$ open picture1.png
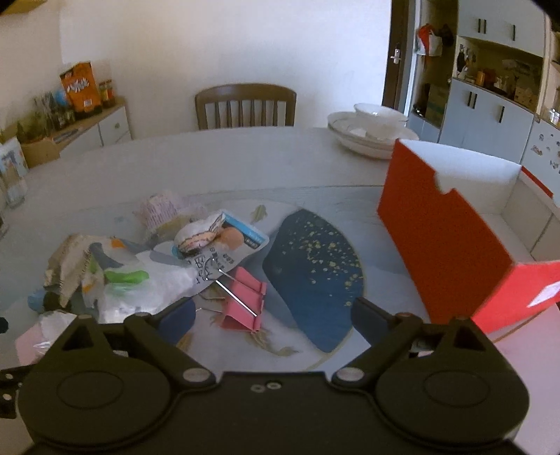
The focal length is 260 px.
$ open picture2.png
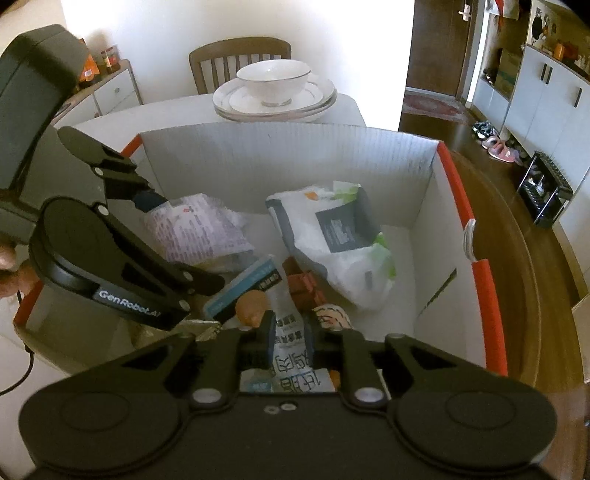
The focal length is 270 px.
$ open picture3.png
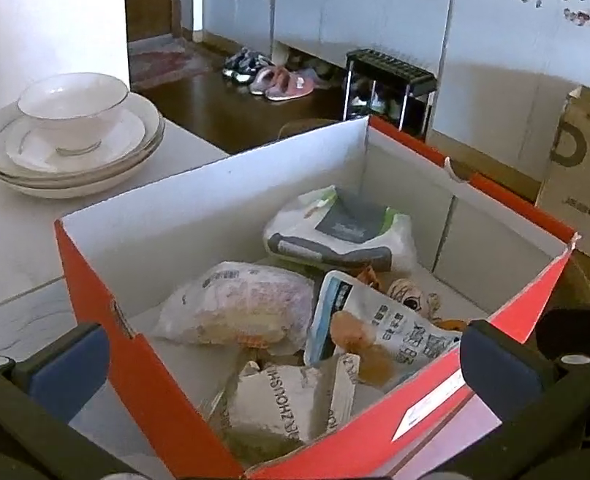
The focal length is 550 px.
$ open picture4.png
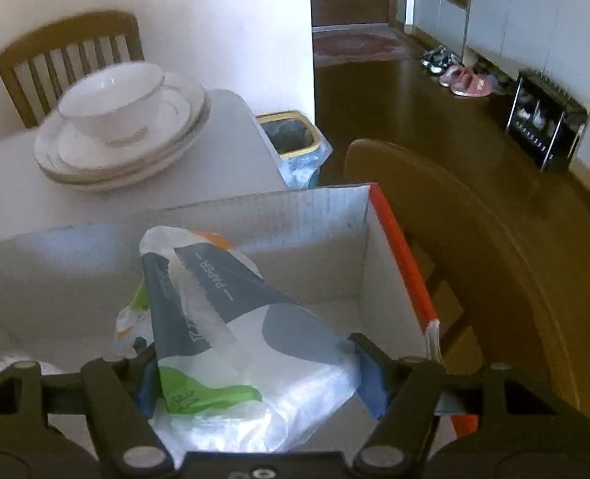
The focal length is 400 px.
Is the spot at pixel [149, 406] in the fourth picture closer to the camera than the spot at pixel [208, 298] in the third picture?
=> Yes.
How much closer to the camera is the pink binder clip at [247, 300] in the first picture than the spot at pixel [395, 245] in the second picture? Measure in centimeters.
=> 3.8 centimetres.
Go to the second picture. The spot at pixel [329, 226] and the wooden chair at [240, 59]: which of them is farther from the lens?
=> The wooden chair at [240, 59].
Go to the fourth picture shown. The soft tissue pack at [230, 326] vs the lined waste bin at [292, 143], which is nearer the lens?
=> The soft tissue pack.
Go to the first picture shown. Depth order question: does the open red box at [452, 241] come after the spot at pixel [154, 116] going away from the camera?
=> No.
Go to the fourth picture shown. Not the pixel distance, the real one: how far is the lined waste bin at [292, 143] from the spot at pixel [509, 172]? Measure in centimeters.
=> 97.5 centimetres.
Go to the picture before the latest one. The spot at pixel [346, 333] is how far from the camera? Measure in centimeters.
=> 36.7 centimetres.
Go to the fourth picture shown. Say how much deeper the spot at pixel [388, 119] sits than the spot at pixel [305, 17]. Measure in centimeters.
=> 75.2 centimetres.
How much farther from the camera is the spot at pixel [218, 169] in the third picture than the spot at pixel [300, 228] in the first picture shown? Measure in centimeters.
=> 8.0 centimetres.
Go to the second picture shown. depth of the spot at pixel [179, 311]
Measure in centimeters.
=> 12.6 centimetres.
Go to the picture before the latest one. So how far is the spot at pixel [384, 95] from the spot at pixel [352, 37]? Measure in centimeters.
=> 31.3 centimetres.
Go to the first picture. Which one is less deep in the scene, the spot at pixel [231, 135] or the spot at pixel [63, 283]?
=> The spot at pixel [63, 283].
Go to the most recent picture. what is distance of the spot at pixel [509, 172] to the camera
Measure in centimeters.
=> 156.3 centimetres.
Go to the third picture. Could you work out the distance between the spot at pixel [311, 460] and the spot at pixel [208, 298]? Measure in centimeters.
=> 13.2 centimetres.
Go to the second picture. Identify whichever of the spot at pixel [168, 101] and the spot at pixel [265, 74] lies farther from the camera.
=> The spot at pixel [168, 101].
